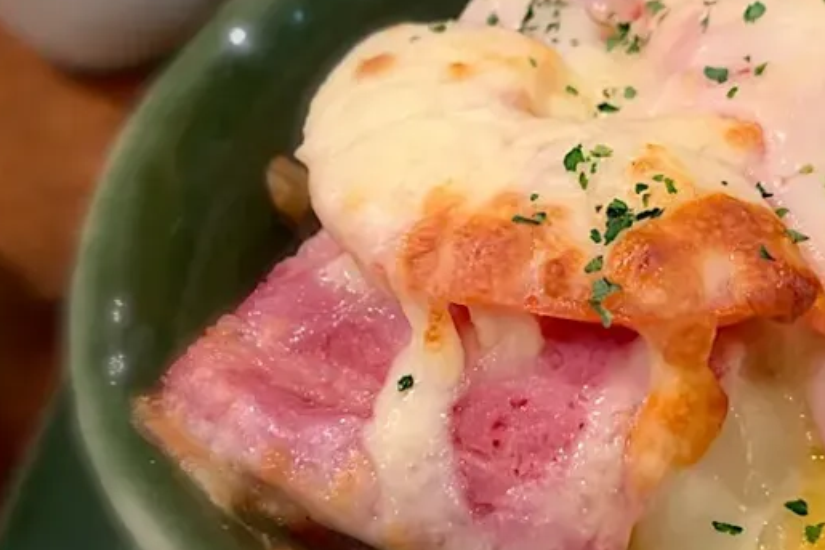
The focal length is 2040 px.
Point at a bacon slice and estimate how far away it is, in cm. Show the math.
Location: (499, 436)
Edge pixels: (181, 359), (638, 509)
Size in the image = √((638 - 181)² + (509 - 359)²) = 481 px
Real size ≈ 5.3 cm
Depth = focal length · real size / size in the image = 2040 · 5.3 / 481 = 22.5 cm
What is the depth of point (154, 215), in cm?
26.3
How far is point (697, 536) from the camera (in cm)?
22.5
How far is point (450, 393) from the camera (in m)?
0.225
